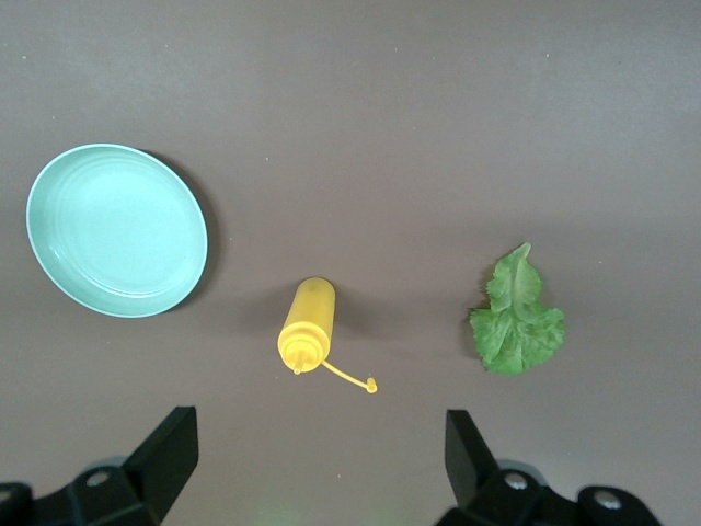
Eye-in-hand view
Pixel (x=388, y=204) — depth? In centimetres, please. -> About 48.6 cm
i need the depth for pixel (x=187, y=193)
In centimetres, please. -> About 45.9 cm
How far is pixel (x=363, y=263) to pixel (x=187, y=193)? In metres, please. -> About 0.211 m
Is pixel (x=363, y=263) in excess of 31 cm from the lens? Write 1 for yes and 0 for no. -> 1
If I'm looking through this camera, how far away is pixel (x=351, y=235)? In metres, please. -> About 0.496 m
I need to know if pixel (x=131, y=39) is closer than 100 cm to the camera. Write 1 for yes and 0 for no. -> 1
